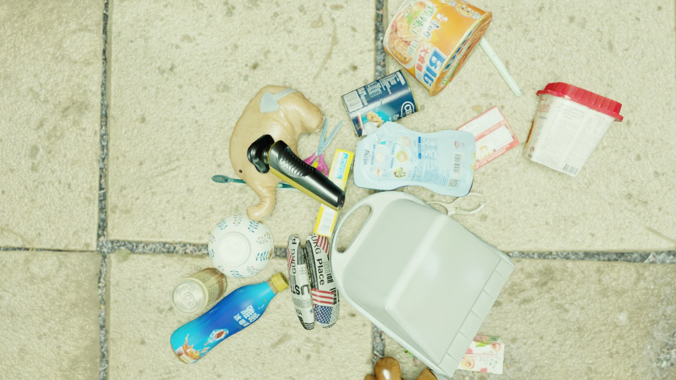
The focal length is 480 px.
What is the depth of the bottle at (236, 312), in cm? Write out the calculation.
Opposite edges: (174, 353), (285, 278)
Real size ≈ 22.7 cm
Size in pixels = √((285 − 174)² + (353 − 278)²) = 134 px
Distance from the camera = focal length × real size / size in pixels = 480 × 22.7 / 134 = 81.3 cm
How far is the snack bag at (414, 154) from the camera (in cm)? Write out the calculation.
Opposite edges: (355, 151), (474, 163)
Real size ≈ 19.0 cm
Size in pixels = √((474 − 355)² + (163 − 151)²) = 120 px
Distance from the camera = focal length × real size / size in pixels = 480 × 19.0 / 120 = 76.0 cm
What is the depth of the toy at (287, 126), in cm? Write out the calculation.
Opposite edges: (314, 103), (247, 216)
Real size ≈ 21.8 cm
Size in pixels = √((314 − 247)² + (216 − 103)²) = 131 px
Distance from the camera = focal length × real size / size in pixels = 480 × 21.8 / 131 = 79.9 cm
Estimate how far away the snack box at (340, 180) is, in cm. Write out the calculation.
Opposite edges: (345, 150), (322, 236)
Real size ≈ 14.6 cm
Size in pixels = √((345 − 322)² + (236 − 150)²) = 89 px
Distance from the camera = focal length × real size / size in pixels = 480 × 14.6 / 89 = 78.7 cm
